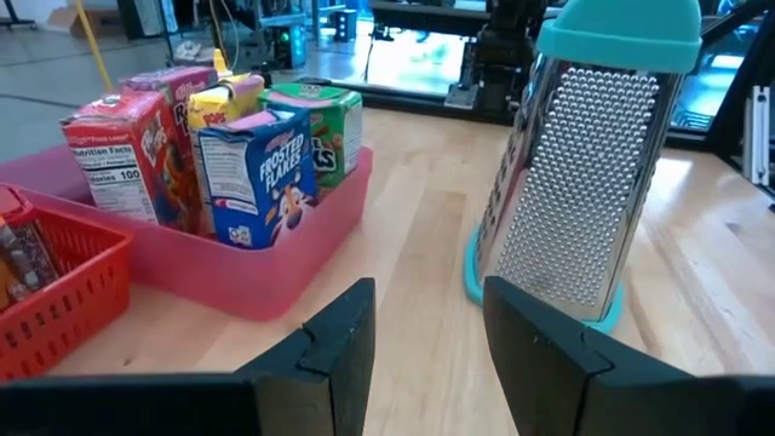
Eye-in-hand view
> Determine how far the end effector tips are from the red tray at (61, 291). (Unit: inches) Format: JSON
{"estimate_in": 8.6}
